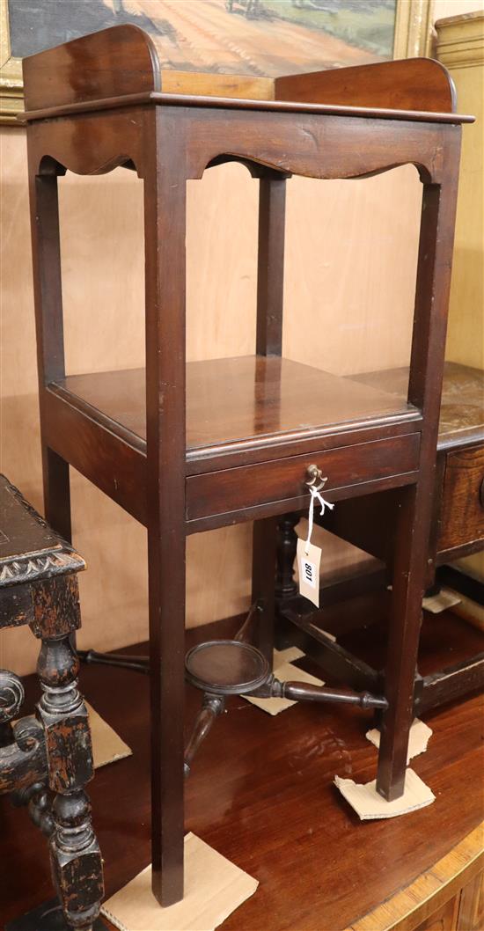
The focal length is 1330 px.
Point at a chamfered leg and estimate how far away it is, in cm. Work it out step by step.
Pixel: (166, 481)
Edges: (166, 113), (166, 900)
Size in the image = 900 - 113 = 787 px
Actual size ≈ 74.6 cm
Distance from the camera = focal length * actual size / size in the image = 1330 * 74.6 / 787 = 126.1 cm
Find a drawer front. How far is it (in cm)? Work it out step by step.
Pixel: (296, 476)
Edges: (187, 500), (417, 450)
Size in the image = sqrt((417 - 187)^2 + (500 - 450)^2) = 235 px
Actual size ≈ 23.9 cm
Distance from the camera = focal length * actual size / size in the image = 1330 * 23.9 / 235 = 135.3 cm
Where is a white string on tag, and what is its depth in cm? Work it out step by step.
Pixel: (311, 513)
Edges: (306, 554), (319, 492)
Size in the image = sqrt((319 - 306)^2 + (554 - 492)^2) = 63 px
Actual size ≈ 6.5 cm
Distance from the camera = focal length * actual size / size in the image = 1330 * 6.5 / 63 = 137.2 cm
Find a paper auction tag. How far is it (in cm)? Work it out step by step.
Pixel: (309, 571)
Edges: (305, 540), (317, 607)
Size in the image = sqrt((317 - 305)^2 + (607 - 540)^2) = 68 px
Actual size ≈ 7.1 cm
Distance from the camera = focal length * actual size / size in the image = 1330 * 7.1 / 68 = 138.9 cm
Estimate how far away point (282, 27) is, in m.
1.714
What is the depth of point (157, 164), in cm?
117.7
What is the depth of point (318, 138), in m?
1.260
